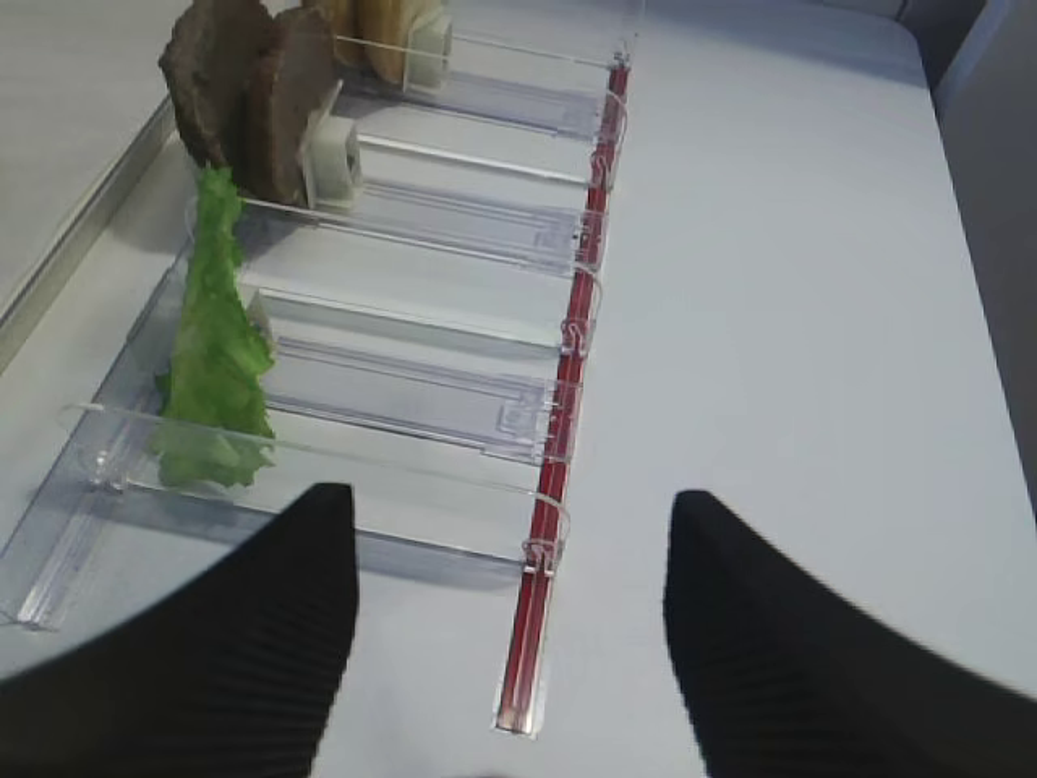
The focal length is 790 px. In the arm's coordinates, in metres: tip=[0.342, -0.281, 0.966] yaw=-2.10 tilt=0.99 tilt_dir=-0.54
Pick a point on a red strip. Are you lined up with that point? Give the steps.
Red strip: pixel (558, 470)
Spot straight below the gripper: (505, 741)
Gap right in the image ≈ 0.021 m
Gap up in the image ≈ 0.101 m
Image right, in the arm's axes = (cos(yaw), sin(yaw)) = (cos(-2.10), sin(-2.10)) = (-0.505, -0.863)
Image up, in the arm's axes = (-sin(yaw), cos(yaw)) = (0.863, -0.505)
Move = gap right · image right + gap up · image up = 0.021 · (-0.505, -0.863) + 0.101 · (0.863, -0.505) = (0.077, -0.069) m
New position = tip + move = (0.342, -0.281) + (0.077, -0.069) = (0.419, -0.350) m
Distance to move = √(0.077² + (-0.069)²) = 0.103 m
Lined up (within 0.02 m)? 0.103 ≥ 0.02, so no
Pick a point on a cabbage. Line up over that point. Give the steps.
Cabbage: pixel (213, 350)
Spot straight below the gripper: (505, 741)
Gap right in the image ≈ -0.099 m
Gap up in the image ≈ 0.104 m
Image right, in the arm's axes = (cos(yaw), sin(yaw)) = (cos(-2.10), sin(-2.10)) = (-0.505, -0.863)
Image up, in the arm's axes = (-sin(yaw), cos(yaw)) = (0.863, -0.505)
Move = gap right · image right + gap up · image up = -0.099 · (-0.505, -0.863) + 0.104 · (0.863, -0.505) = (0.140, 0.033) m
New position = tip + move = (0.342, -0.281) + (0.140, 0.033) = (0.482, -0.248) m
Distance to move = √(0.140² + 0.033²) = 0.144 m
Already lined up (within 0.02 m)? 0.144 ≥ 0.02, so no
